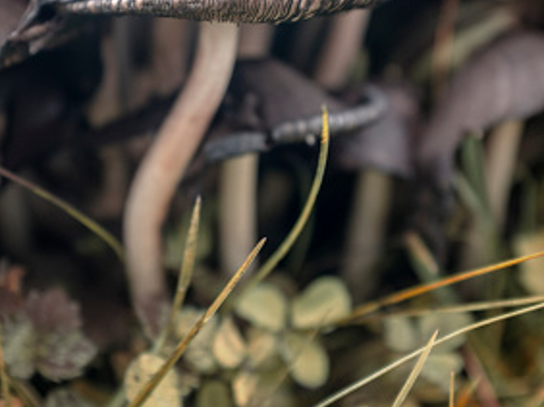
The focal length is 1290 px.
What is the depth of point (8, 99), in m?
0.317
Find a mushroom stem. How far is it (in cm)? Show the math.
Location: (174, 166)
Opposite edges: (143, 325), (220, 24)
Span in the image = √((220 - 143)² + (325 - 24)²) = 311 px
Actual span ≈ 7.4 cm
Distance = focal length · actual span / span in the image = 1290 · 7.4 / 311 = 30.7 cm
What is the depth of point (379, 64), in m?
0.394
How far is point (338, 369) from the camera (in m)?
0.327
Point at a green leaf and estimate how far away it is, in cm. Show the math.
Location: (47, 338)
Opposite edges: (33, 292), (58, 380)
Span in the image = √((58 - 33)² + (380 - 292)²) = 91 px
Actual span ≈ 2.1 cm
Distance = focal length · actual span / span in the image = 1290 · 2.1 / 91 = 29.8 cm
